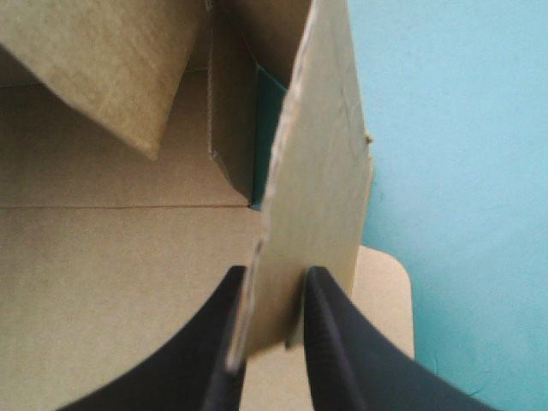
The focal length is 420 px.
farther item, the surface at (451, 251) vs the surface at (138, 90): surface at (451, 251)
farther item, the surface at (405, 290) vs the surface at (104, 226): surface at (104, 226)
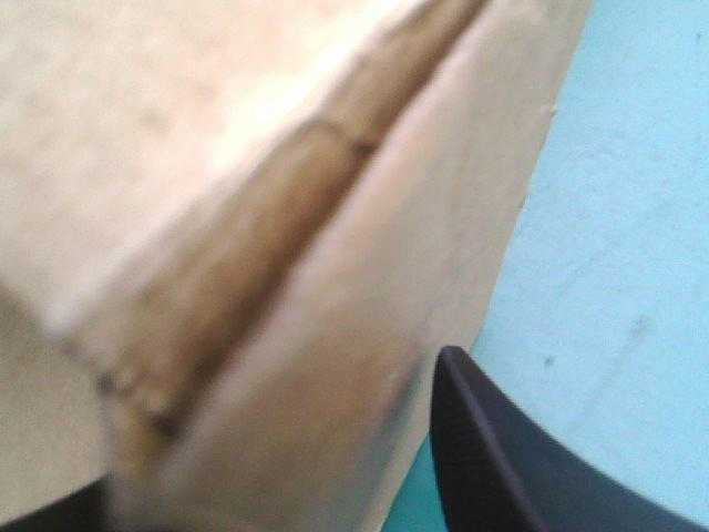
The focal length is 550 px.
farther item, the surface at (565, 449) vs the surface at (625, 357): surface at (625, 357)
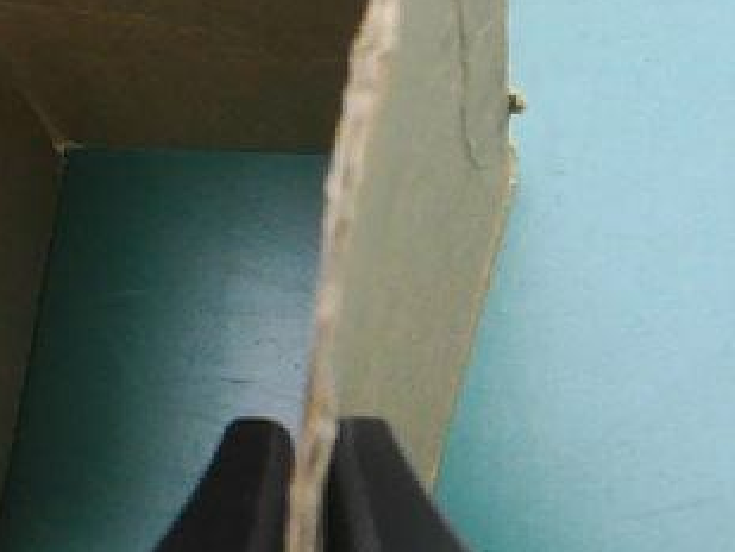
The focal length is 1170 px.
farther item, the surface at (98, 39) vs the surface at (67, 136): surface at (67, 136)
